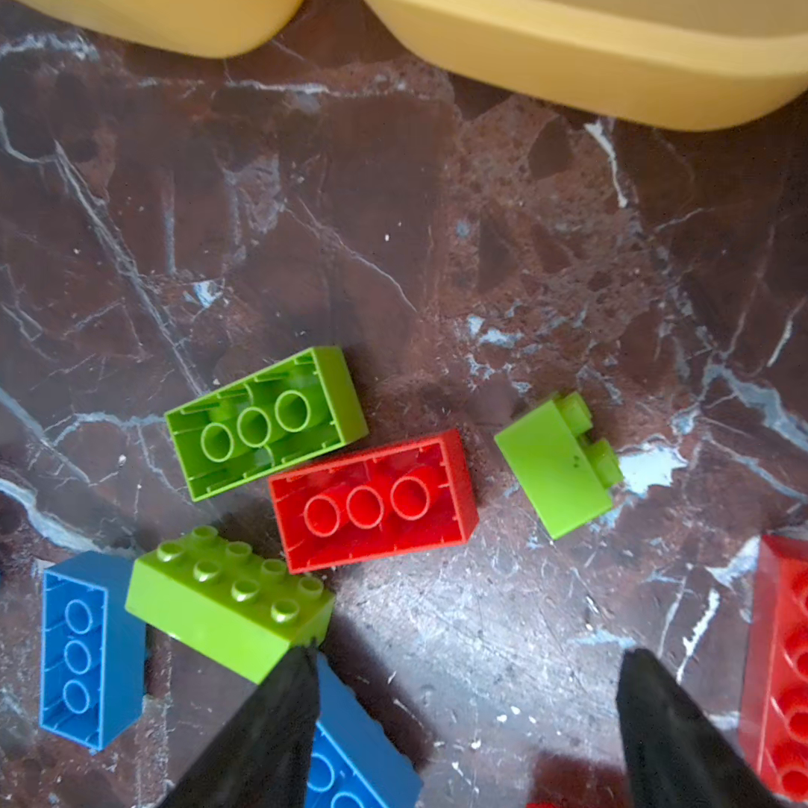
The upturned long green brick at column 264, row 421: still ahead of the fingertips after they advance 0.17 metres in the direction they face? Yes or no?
No
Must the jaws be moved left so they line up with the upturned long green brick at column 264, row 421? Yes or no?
Yes
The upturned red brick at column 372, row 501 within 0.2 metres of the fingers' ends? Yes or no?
Yes
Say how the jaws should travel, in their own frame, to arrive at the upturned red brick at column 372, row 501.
Left 0.028 metres, down 0.022 metres, forward 0.074 metres
